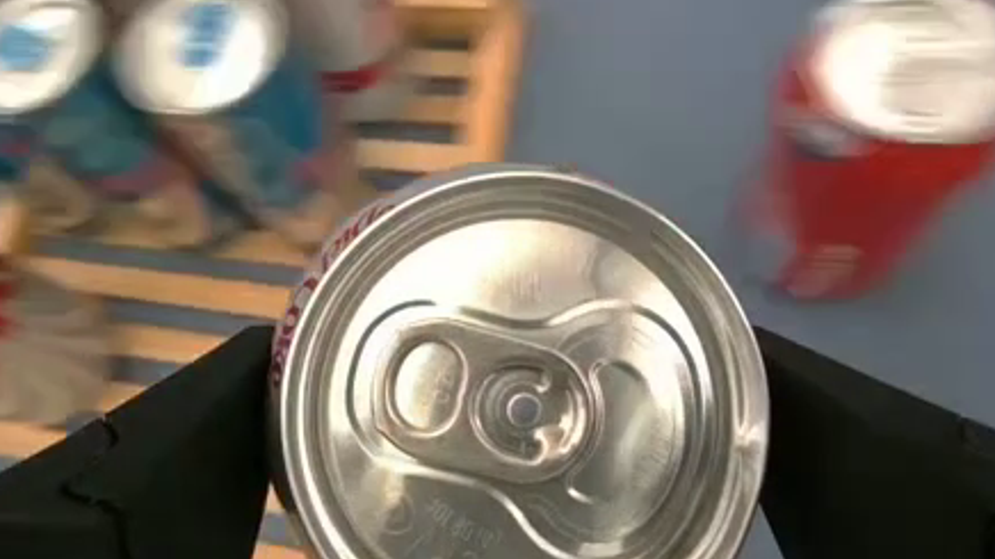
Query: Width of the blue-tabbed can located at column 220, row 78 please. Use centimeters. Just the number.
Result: 5.3
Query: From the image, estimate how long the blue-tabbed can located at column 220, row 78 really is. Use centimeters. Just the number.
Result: 10.5
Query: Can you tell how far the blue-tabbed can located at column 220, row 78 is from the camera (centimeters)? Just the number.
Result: 24.5
